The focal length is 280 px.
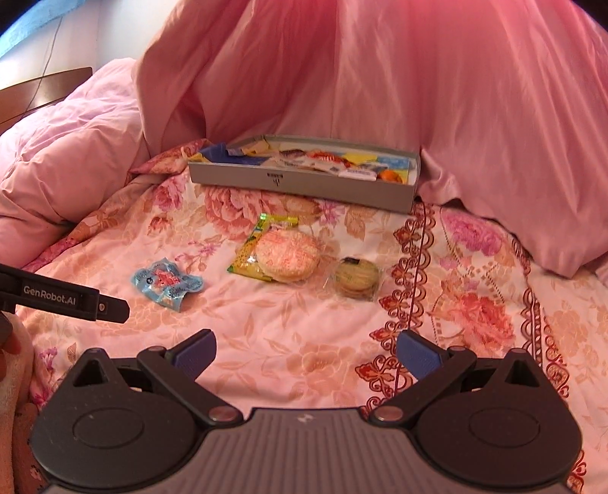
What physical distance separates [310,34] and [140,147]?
491 mm

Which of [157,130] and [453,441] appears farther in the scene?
[157,130]

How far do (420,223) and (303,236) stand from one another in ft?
0.479

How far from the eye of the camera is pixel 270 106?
0.610 m

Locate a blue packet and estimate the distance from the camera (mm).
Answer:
[167, 283], 303 mm

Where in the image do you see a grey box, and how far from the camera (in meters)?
[304,182], 0.353 meters

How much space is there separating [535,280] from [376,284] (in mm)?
254

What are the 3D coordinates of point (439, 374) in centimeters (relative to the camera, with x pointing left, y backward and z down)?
(-3.8, -7.1, 3.3)

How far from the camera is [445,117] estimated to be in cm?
46.9

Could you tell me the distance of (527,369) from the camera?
0.064 meters

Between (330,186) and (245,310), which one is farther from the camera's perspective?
(330,186)

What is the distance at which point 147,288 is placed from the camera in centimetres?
29.5

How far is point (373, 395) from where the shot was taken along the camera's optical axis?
0.199 metres

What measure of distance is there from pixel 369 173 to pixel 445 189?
0.140 m

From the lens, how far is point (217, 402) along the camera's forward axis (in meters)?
0.060

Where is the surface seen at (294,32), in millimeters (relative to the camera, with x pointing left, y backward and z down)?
(31, -509, -556)

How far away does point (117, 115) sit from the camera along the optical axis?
0.444m

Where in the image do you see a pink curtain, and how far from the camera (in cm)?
(418, 75), 42.9 cm

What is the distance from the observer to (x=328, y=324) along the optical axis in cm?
27.2

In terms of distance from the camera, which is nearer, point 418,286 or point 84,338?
point 84,338

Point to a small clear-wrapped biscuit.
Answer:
(357, 279)
